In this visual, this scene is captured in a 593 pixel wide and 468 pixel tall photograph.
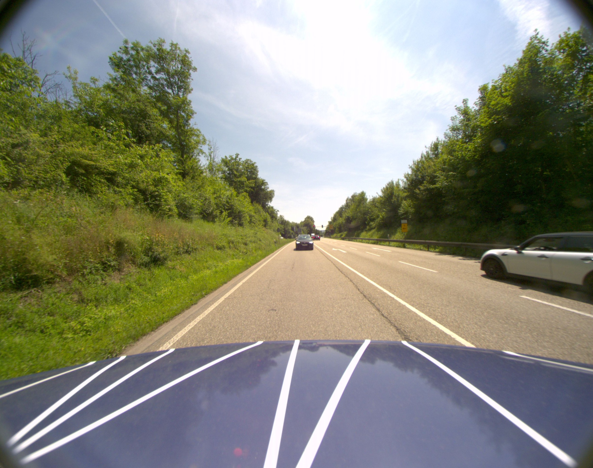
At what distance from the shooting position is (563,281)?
4.67 metres

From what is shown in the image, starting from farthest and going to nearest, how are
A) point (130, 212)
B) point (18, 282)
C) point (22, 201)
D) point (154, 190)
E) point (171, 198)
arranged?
point (171, 198) → point (154, 190) → point (130, 212) → point (22, 201) → point (18, 282)

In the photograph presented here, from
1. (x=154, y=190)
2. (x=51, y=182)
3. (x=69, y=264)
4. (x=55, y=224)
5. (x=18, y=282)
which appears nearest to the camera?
(x=18, y=282)

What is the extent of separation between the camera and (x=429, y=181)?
2167 centimetres

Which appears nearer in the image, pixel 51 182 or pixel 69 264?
pixel 69 264

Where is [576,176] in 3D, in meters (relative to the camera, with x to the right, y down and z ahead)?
(14.72, -3.14, 10.99)

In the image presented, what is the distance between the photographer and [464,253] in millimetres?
13173

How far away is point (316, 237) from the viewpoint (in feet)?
183

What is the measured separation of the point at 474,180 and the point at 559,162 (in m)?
4.88

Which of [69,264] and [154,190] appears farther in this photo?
[154,190]

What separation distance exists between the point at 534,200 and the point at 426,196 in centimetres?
897

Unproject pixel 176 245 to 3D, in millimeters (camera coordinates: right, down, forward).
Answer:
(-5138, 391, 8840)

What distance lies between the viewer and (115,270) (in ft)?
18.2

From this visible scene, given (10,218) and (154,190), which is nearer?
(10,218)

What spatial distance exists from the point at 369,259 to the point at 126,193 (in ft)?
41.8

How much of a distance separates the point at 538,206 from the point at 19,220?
2074 cm

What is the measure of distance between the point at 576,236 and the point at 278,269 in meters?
13.7

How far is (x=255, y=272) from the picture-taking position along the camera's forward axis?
920cm

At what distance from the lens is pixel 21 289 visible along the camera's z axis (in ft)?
12.4

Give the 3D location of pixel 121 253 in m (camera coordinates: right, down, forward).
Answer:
(-5.07, 0.51, 6.01)

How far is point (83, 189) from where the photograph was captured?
7.31 metres

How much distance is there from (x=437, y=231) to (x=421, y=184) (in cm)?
681

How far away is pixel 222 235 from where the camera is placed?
46.4 ft
